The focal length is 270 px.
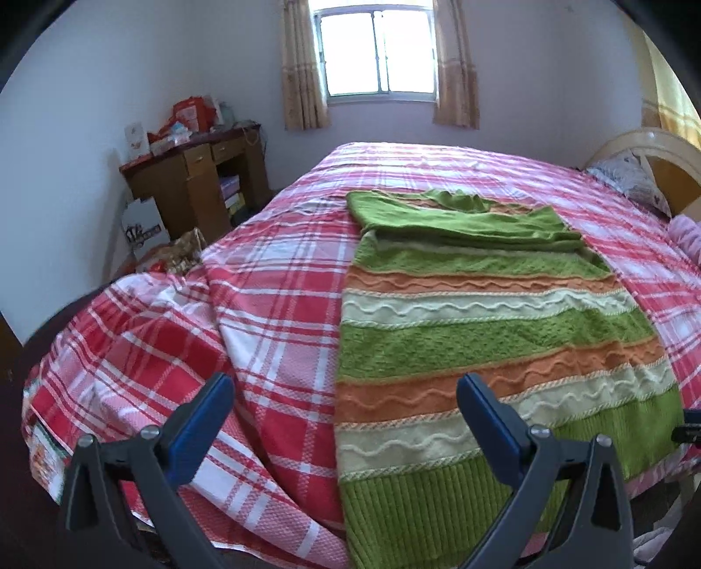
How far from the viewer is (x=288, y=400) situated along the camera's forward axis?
0.19m

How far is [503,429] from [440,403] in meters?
0.12

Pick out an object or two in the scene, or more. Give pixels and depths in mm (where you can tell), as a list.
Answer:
- headboard [656, 152]
- cluttered desk [197, 175]: 1333 mm

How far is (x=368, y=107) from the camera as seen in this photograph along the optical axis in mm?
1836

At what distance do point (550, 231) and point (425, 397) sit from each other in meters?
0.39

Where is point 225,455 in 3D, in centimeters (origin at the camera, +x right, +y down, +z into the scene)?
(-7.9, 10.6, 14.6)

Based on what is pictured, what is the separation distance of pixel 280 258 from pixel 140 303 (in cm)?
19.5

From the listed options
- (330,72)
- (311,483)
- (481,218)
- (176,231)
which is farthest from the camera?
(330,72)

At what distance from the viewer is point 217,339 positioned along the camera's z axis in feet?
0.73

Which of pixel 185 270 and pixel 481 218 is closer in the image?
pixel 481 218

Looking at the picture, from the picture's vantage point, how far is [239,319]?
0.804ft

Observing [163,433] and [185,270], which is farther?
[185,270]

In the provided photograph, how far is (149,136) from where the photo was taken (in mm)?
1271

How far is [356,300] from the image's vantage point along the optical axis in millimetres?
250

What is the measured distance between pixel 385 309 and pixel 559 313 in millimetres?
191

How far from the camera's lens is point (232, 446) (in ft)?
0.50

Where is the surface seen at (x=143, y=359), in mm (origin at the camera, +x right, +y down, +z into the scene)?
(-190, 59, 200)

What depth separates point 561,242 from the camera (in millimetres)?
312
